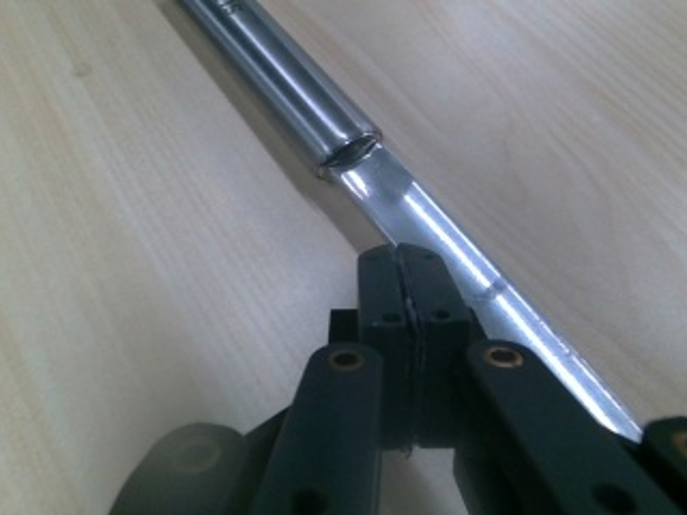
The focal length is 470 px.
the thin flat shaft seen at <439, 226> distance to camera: 10 cm.
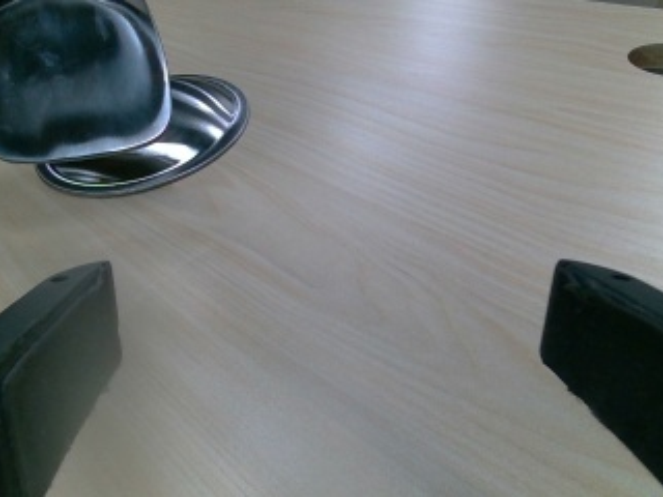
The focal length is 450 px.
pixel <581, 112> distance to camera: 28 cm.
